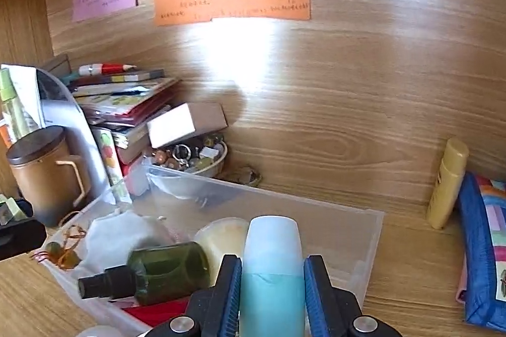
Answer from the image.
For the white cap, the width is 0.9 inches.
The distance from the white cap @ [272, 246] to the dark green spray bottle @ [164, 270] is 4.3 inches.
Between the white cap and the yellow tube, the one that comes first in depth is the white cap.
